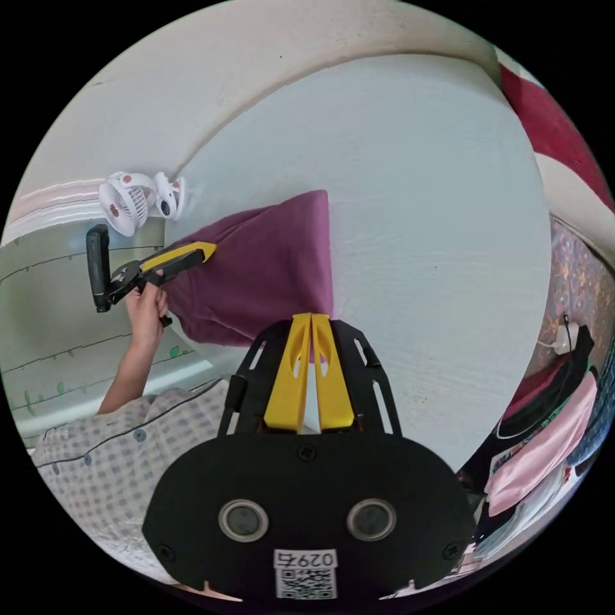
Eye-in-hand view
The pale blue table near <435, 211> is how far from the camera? 13.0 cm.
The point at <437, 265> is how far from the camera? 14.2 cm.
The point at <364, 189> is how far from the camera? 16.3 cm.
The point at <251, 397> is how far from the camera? 6.7 cm.
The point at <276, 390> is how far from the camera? 7.0 cm.
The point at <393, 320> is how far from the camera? 17.9 cm.
